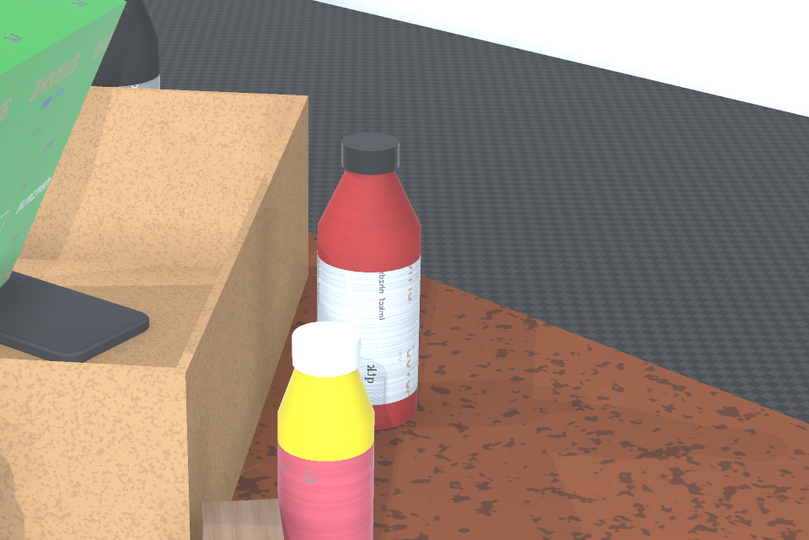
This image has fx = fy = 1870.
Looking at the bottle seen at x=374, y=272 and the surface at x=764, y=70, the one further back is the surface at x=764, y=70.
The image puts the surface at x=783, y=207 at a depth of three hundred seventy-four centimetres.
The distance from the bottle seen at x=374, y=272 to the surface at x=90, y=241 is thirty centimetres.
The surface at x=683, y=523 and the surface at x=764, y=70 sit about three hundred fifty-three centimetres from each other.
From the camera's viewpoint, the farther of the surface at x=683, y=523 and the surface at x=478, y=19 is the surface at x=478, y=19.
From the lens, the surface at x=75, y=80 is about one hundred six centimetres away.
